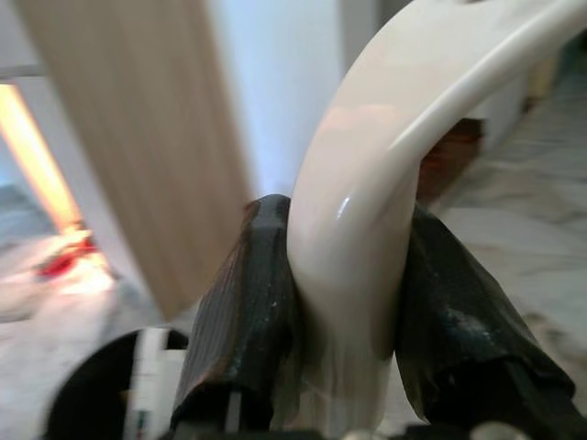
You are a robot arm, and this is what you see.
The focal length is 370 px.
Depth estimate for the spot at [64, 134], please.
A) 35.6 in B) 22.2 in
A)
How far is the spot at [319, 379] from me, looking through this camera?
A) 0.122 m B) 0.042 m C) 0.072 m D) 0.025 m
C)
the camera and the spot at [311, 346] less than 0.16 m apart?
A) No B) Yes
B)
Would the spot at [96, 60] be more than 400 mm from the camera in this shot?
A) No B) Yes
B)
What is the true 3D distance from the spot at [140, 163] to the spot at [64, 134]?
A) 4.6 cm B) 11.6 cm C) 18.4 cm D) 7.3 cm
C)
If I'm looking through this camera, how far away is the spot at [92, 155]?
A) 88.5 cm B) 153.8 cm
A)
